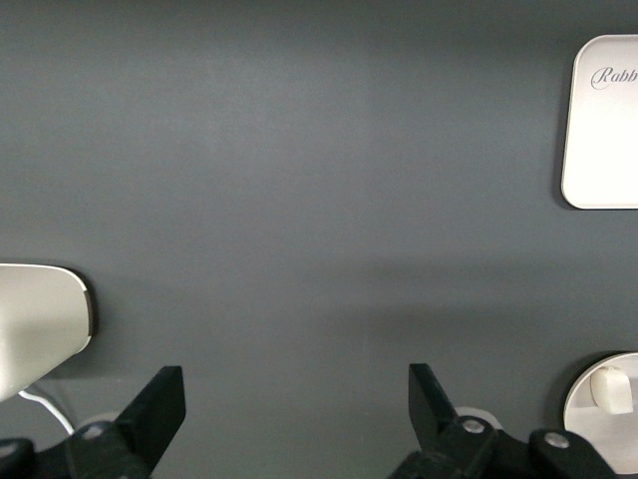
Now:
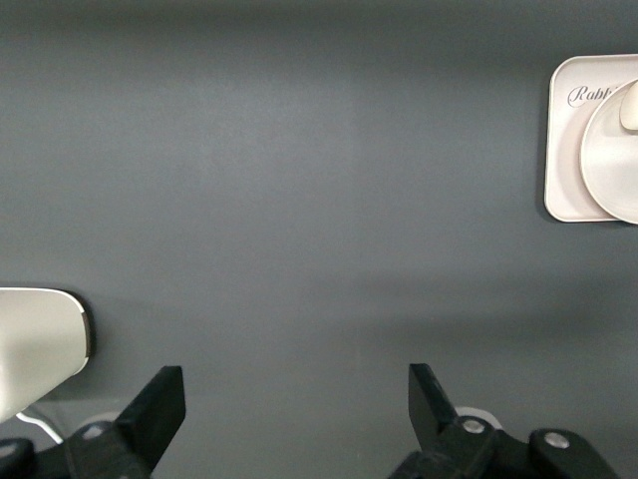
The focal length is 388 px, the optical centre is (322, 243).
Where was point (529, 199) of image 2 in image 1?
[545, 184]
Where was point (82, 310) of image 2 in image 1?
[84, 289]
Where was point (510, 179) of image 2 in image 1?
[527, 163]
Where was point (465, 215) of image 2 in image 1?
[479, 199]
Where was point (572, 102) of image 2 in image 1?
[596, 84]
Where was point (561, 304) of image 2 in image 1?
[572, 293]
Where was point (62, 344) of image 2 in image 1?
[64, 324]
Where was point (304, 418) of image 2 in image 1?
[308, 401]
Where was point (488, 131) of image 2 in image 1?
[507, 112]
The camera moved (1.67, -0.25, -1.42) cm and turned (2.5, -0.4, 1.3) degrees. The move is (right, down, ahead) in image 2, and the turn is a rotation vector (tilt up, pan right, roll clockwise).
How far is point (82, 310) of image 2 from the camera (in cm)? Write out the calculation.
Match in image 1: (84, 289)
Lens distortion: small
Without the rotation = (84, 289) rotated by (-2.5, 0.4, -1.3) degrees = (87, 311)
Shift in x = 87 − 82 = 5 px, too small to triangulate
Estimated depth ≈ 56.5 cm
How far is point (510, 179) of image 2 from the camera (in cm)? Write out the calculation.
Match in image 1: (527, 163)
Lens distortion: small
Without the rotation = (527, 163) rotated by (-2.5, 0.4, -1.3) degrees = (527, 176)
Shift in x = 527 − 510 = 17 px
Pixels from centre = 527 − 322 = 205 px
Depth = (focal length × move right − pixels from centre × move ahead) / shift = (388 × 1.67 − 205 × (-1.42)) / 17 = (647.96 − (-291.1)) / 17 = 939.06 / 17 = 55.2 cm
